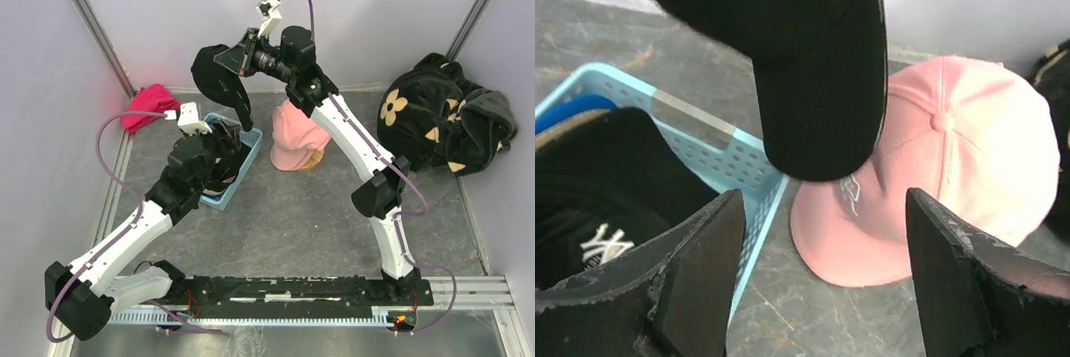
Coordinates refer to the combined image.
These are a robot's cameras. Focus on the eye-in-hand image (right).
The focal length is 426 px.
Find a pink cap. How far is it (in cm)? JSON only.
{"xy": [965, 156], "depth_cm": 30.3}
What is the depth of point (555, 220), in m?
0.318
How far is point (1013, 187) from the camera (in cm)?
31.3
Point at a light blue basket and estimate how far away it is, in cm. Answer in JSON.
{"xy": [720, 154], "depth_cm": 41.9}
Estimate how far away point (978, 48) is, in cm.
73.8
